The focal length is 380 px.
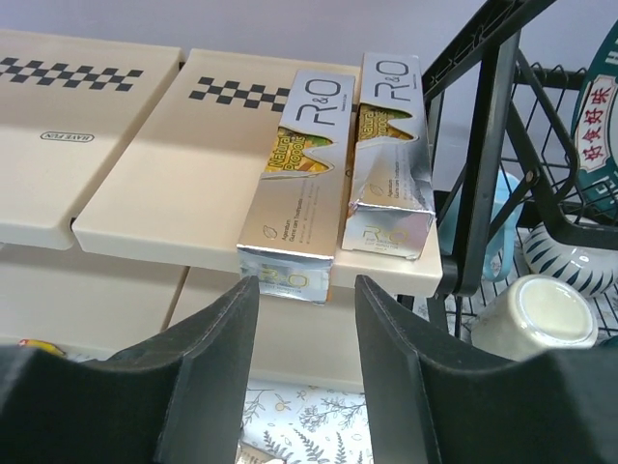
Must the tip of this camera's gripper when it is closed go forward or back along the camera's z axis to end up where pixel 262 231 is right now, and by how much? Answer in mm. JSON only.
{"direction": "forward", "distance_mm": 39}

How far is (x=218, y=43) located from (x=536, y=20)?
0.343m

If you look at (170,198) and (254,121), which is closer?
(170,198)

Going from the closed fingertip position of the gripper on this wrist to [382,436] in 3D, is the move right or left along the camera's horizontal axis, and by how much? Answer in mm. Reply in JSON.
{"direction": "right", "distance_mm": 19}

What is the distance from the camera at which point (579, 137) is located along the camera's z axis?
13.66 inches

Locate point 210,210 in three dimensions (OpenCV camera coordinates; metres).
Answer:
(-0.065, -0.017, 0.247)

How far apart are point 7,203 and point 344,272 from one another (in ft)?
0.716

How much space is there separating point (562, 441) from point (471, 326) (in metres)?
0.436

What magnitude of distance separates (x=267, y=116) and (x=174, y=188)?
0.111 meters

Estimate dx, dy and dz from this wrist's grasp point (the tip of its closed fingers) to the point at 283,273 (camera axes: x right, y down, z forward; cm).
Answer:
(-1.2, -0.1, 4.1)

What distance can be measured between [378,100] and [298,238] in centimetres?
14.2

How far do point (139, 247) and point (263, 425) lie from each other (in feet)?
0.796

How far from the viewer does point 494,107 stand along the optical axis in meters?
0.222

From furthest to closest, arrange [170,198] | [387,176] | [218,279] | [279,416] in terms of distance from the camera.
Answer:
1. [218,279]
2. [279,416]
3. [170,198]
4. [387,176]

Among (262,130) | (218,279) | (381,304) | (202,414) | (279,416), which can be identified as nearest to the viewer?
(202,414)

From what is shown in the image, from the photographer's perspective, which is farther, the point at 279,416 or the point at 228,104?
the point at 279,416

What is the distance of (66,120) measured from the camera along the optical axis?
0.300 metres

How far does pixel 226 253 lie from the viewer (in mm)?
228

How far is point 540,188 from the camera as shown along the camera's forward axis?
0.855ft

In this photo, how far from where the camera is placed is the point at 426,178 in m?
0.219

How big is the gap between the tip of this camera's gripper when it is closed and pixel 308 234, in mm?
44

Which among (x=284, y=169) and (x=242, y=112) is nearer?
(x=284, y=169)

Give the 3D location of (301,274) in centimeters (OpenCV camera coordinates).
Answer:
(-0.4, 1.9, 18.9)

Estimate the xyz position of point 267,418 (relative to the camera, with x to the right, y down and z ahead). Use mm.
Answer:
(-42, 185, 385)

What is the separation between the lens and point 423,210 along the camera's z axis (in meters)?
0.202

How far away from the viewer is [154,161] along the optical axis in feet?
0.899

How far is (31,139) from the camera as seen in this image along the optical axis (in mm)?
283
